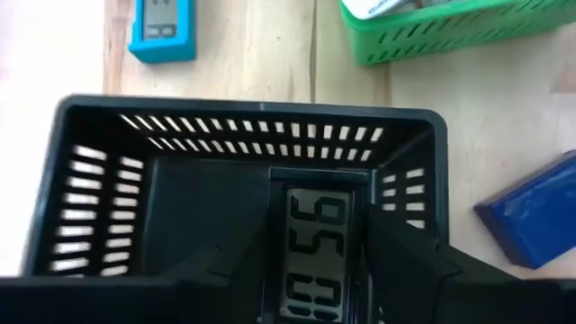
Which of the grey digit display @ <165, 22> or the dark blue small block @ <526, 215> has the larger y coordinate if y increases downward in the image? the dark blue small block
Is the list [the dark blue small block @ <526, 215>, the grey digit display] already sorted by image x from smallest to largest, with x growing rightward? no
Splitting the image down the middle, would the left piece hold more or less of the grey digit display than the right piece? more
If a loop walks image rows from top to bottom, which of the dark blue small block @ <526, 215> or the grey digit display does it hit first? the grey digit display
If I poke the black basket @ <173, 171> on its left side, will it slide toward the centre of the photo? yes
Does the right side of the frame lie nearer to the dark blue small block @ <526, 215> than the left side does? yes
